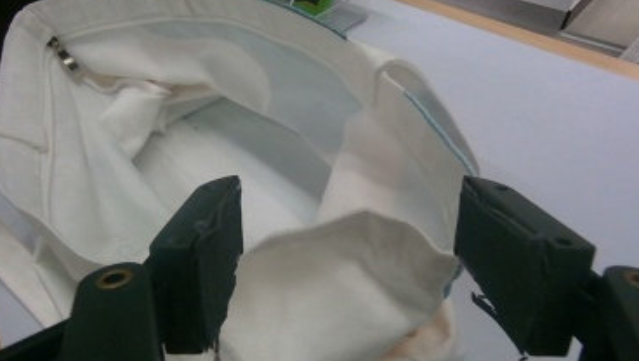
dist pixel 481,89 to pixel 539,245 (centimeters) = 31.9
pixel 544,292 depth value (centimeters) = 6.9
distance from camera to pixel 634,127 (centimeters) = 30.3
